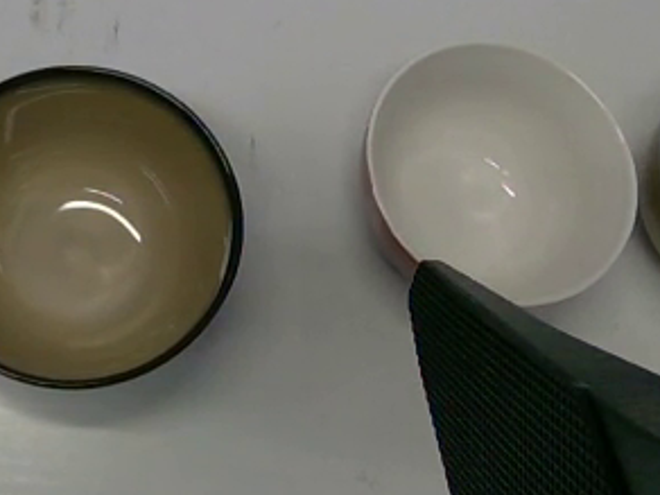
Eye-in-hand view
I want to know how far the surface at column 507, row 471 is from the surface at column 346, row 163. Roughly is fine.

322 millimetres.

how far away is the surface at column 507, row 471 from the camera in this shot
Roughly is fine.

111 millimetres.

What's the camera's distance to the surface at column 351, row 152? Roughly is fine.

428 millimetres.

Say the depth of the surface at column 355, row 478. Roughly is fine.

390 millimetres.

